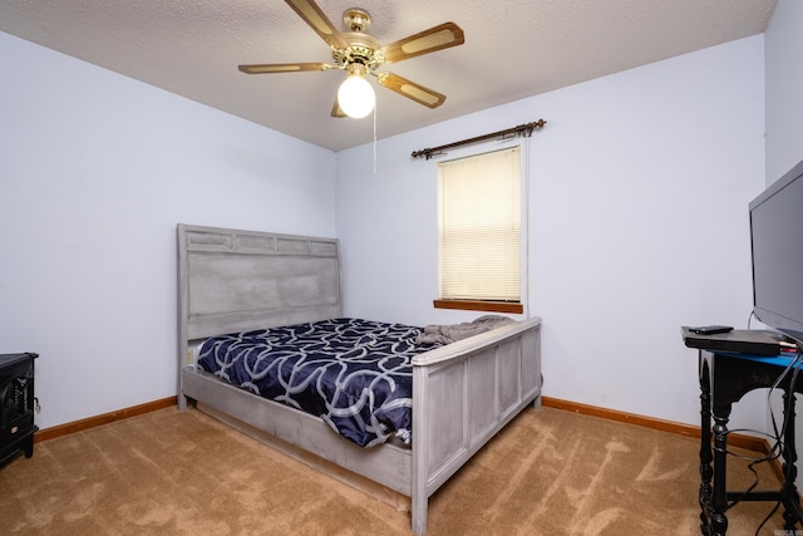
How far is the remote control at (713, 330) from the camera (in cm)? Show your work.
Opposite edges: (689, 331), (733, 327)
Actual span across the line of sight ≈ 16.5 cm
Apparent span = sqrt((733 - 689)^2 + (331 - 327)^2) = 44 px
Focal length ≈ 360 px
Distance = focal length * actual span / apparent span = 360 * 16.5 / 44 = 135.0 cm
